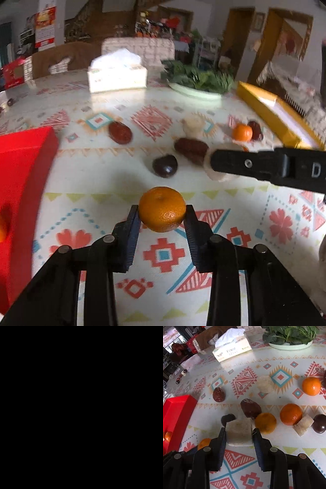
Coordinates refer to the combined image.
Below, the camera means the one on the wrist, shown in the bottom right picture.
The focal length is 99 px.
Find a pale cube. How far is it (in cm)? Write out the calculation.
Location: (239, 431)
Opposite edges: (226, 432), (252, 432)
Size in the image = 252 − 226 = 26 px
Actual size ≈ 3.1 cm
Distance = focal length × actual size / size in the image = 99 × 3.1 / 26 = 11.8 cm
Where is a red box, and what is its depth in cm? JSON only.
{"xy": [171, 416], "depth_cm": 33.7}
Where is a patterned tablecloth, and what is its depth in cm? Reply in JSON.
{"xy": [312, 454], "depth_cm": 10.0}
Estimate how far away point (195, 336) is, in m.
2.089
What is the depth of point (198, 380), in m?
0.379
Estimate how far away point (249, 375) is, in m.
0.250
